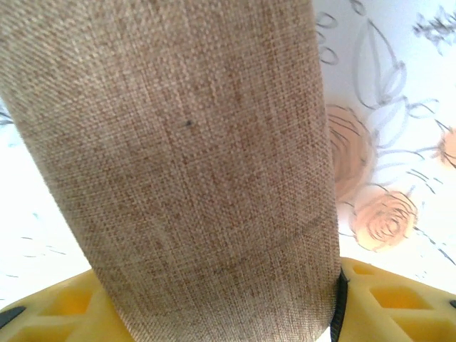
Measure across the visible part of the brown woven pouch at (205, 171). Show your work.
True size ~ 6.3 cm
Edges: (40, 171), (331, 171)
Size in pixels = 331 - 40 = 291 px
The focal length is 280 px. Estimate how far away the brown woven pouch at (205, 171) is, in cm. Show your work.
Distance from the camera = focal length * true size / size in pixels = 280 * 6.3 / 291 = 6.1 cm
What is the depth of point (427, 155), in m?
0.100
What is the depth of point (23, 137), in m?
0.051
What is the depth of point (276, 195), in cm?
6.3
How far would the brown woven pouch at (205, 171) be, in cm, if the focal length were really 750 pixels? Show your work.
Distance from the camera = focal length * true size / size in pixels = 750 * 6.3 / 291 = 16.2 cm
